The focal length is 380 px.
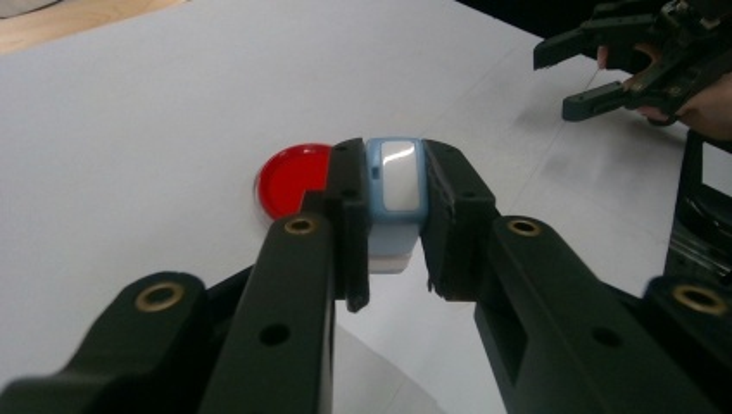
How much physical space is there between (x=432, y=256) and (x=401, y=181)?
2.2cm

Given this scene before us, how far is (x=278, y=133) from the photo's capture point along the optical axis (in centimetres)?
28.7

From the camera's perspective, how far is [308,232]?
7.7 cm

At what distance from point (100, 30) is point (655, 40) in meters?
0.469

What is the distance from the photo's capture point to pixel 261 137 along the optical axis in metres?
0.282

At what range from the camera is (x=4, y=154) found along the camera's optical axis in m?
0.236

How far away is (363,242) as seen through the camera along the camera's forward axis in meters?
0.086

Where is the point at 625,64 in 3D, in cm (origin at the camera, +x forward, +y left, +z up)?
(33.1, -23.1, 12.7)

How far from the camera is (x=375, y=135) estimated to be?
0.303m

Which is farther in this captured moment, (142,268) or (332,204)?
(142,268)

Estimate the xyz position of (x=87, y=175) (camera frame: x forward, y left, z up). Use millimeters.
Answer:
(236, 177, 20)

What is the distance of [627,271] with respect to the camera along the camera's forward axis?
0.255m

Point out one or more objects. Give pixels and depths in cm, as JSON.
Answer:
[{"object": "red dish", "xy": [290, 178], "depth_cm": 24.3}]

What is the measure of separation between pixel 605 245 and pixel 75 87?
41.1cm

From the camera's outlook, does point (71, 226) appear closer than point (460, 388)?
No

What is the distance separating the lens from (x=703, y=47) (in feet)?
0.867

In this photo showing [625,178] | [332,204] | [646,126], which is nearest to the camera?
[332,204]

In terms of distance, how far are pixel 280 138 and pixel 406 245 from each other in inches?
7.77
